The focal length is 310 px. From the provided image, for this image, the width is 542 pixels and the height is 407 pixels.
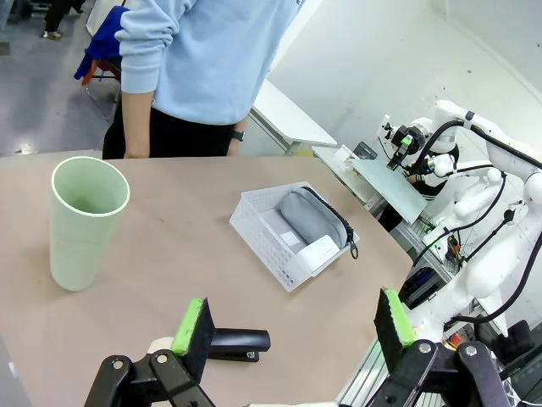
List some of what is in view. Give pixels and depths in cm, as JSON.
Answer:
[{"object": "cup", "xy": [84, 223], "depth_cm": 25.6}, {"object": "stapler", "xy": [236, 344], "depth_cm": 37.7}]

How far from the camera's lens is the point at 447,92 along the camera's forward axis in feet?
8.341

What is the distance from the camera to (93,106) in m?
2.040

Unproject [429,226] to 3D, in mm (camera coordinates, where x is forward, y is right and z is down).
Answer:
(2119, 1195, 140)

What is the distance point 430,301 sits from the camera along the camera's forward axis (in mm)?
904

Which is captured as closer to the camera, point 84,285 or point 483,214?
point 84,285

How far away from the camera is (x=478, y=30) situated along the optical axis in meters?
2.136

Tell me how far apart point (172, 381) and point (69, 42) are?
378.6cm

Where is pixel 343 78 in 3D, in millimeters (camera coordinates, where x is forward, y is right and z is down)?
(2633, 662, -1207)

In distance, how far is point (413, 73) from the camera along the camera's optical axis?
269.5 cm

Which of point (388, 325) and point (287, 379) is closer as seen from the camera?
point (388, 325)

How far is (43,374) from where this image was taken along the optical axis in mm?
234

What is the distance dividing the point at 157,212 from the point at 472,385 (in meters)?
0.534

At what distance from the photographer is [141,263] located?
1.419 feet

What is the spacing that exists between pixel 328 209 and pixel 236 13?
496 millimetres

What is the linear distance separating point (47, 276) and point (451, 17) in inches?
140.07

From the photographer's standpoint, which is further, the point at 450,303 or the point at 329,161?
the point at 329,161

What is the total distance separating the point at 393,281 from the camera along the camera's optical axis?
0.871m
